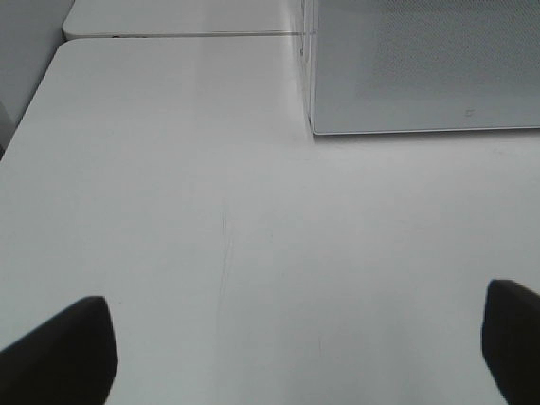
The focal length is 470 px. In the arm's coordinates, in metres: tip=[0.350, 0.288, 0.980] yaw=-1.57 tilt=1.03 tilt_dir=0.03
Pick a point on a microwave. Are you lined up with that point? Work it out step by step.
Microwave: pixel (390, 65)
Where the gripper would land, going straight down: below the picture
Gap right in the picture ~ 0.085 m
Gap up in the picture ~ 0.343 m
Picture right, in the arm's axes = (cos(yaw), sin(yaw)) = (cos(-1.57), sin(-1.57)) = (0.001, -1.000)
Picture up, in the arm's axes = (-sin(yaw), cos(yaw)) = (1.000, 0.001)
Move = gap right * picture right + gap up * picture up = 0.085 * (0.001, -1.000) + 0.343 * (1.000, 0.001) = (0.343, -0.085) m
New position = tip + move = (0.350, 0.288) + (0.343, -0.085) = (0.693, 0.203) m
Distance to move = sqrt(0.343**2 + (-0.085)**2) = 0.353 m
Lined up (within 0.02 m)? 0.353 >= 0.02, so no
